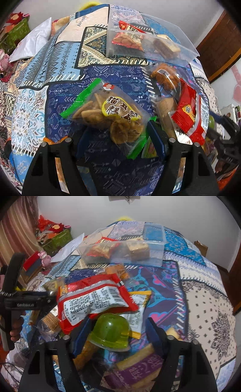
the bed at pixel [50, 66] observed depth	6.6 inches
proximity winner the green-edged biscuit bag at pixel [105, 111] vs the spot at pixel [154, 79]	The green-edged biscuit bag at pixel [105, 111]
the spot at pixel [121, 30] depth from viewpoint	5.4 inches
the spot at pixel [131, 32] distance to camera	5.5 inches
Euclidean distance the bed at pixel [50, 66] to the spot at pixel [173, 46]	11.7 inches
